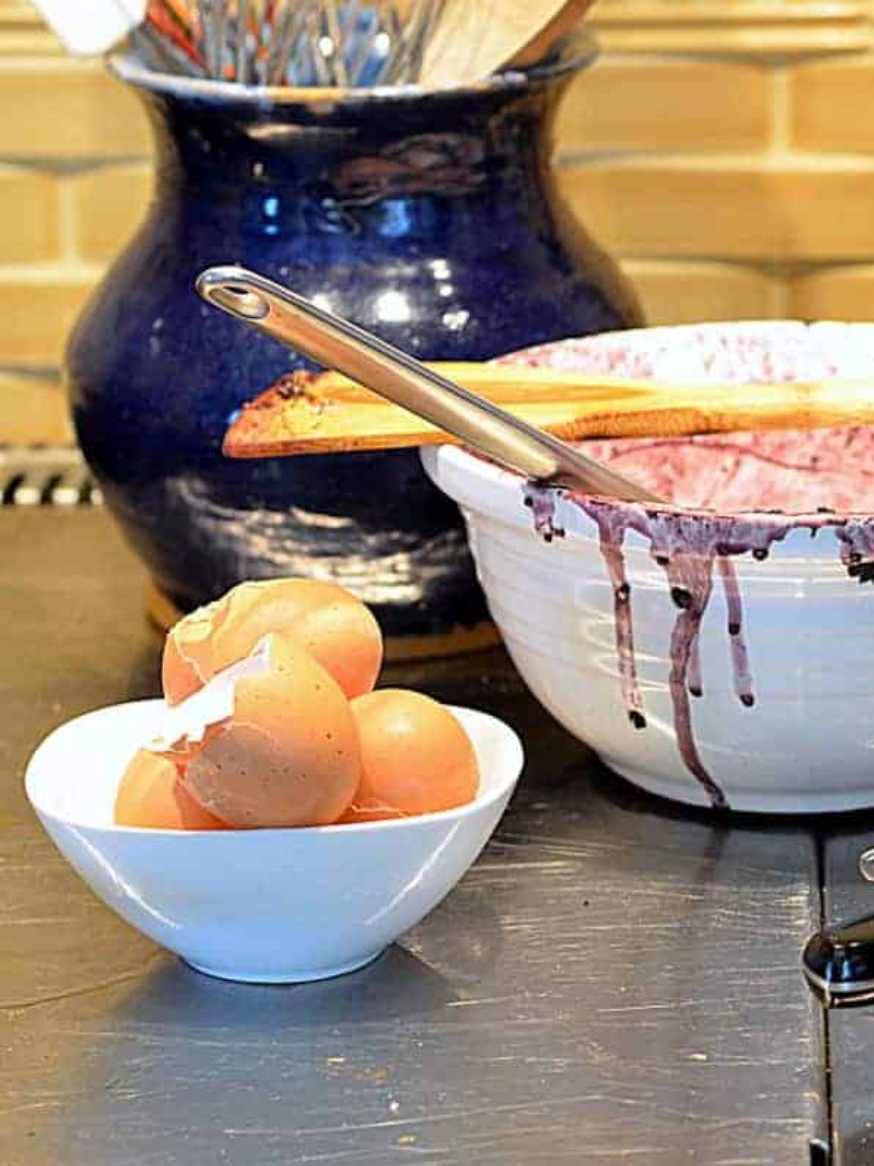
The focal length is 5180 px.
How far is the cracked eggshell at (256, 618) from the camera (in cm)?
123.4
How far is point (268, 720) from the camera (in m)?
1.192
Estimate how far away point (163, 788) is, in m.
1.213
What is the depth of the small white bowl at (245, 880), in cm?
122.0
